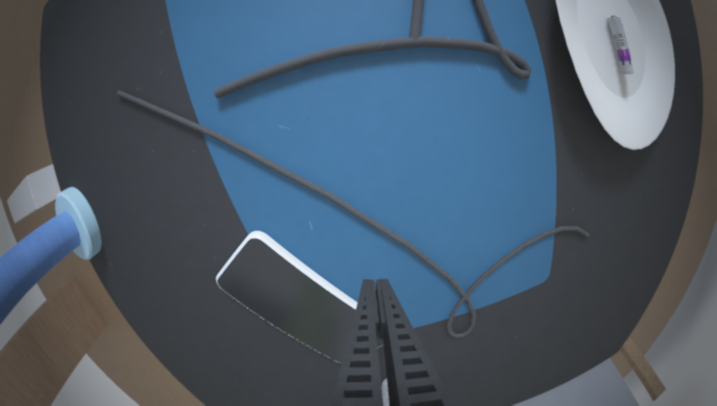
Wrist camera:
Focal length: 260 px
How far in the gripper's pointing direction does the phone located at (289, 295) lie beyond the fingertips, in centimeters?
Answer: 3.9 centimeters
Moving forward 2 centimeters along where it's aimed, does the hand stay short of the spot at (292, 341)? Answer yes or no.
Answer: Yes
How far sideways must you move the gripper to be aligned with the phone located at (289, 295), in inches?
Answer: Left: 2.5 inches
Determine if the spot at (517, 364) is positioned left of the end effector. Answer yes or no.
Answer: No
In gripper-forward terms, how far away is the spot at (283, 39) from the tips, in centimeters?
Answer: 5.0 centimeters
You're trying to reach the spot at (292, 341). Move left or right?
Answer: Left
